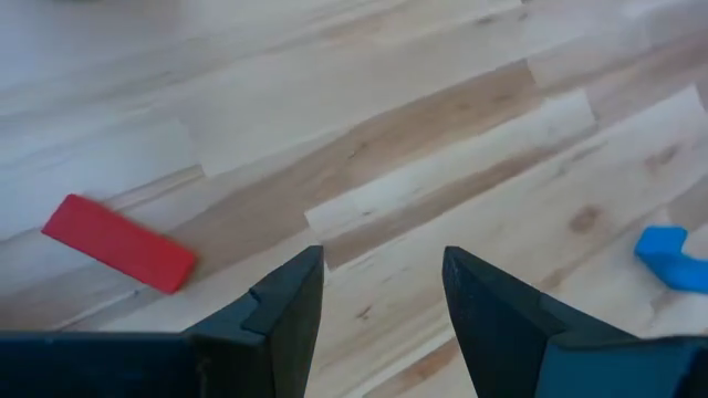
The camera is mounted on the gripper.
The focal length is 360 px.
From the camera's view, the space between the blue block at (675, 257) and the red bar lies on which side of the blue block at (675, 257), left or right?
Left
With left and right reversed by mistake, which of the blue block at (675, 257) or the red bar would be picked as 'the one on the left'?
The blue block
